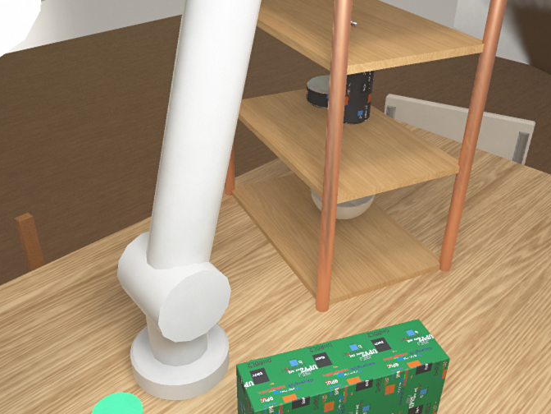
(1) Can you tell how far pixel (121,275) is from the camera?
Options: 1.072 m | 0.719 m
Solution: 0.719 m
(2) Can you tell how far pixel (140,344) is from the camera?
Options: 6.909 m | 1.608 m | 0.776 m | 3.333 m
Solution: 0.776 m
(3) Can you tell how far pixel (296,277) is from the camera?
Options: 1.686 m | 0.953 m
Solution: 0.953 m
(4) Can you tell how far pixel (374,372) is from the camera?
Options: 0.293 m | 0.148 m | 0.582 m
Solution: 0.582 m
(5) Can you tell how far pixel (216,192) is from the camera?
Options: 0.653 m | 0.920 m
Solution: 0.653 m
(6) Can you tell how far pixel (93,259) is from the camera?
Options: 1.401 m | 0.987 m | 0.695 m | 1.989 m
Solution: 0.987 m
